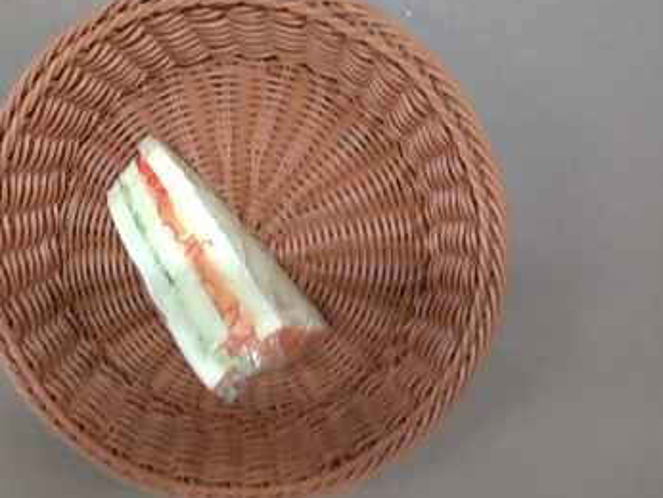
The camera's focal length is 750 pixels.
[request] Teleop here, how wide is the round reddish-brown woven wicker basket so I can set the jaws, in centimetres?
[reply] 28.8 centimeters
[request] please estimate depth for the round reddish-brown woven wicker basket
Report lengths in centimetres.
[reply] 38.8 centimeters
